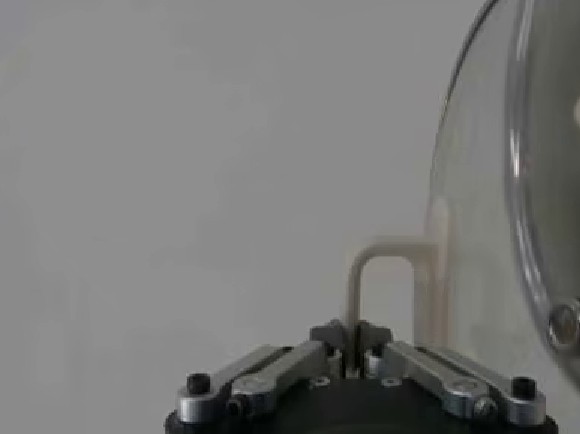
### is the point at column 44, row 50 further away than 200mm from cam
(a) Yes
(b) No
(a)

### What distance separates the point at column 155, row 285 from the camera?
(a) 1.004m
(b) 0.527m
(b)

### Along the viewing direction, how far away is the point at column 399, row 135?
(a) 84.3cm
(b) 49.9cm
(b)

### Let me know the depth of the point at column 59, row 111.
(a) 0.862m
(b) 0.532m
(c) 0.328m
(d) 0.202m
(b)

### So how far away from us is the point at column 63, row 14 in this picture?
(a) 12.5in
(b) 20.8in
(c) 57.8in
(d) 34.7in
(b)

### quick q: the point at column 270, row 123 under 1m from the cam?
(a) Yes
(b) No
(a)

